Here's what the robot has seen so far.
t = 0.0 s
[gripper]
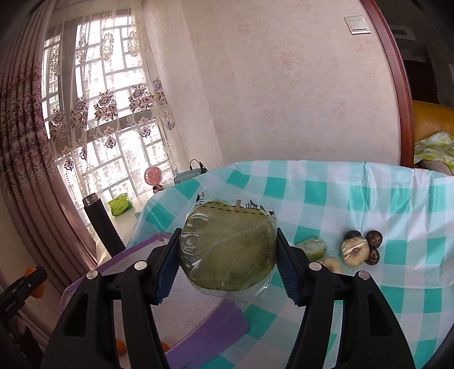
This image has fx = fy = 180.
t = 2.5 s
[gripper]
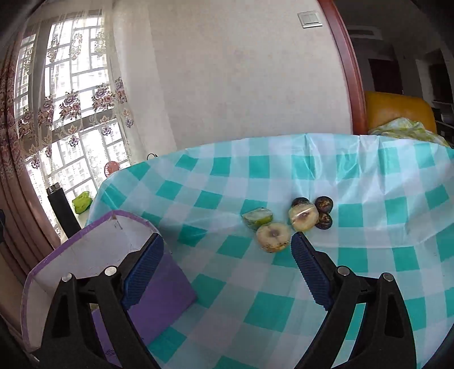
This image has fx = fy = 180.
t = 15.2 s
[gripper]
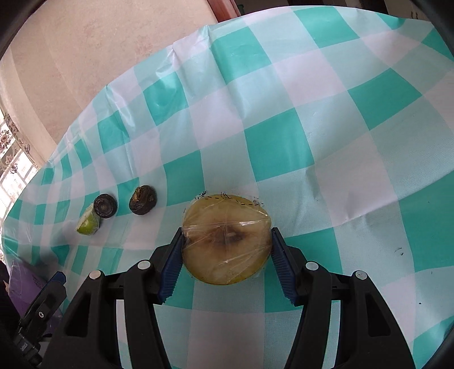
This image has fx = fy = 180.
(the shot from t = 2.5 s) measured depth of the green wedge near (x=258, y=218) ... 352 mm
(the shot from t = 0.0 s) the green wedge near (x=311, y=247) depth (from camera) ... 319 mm
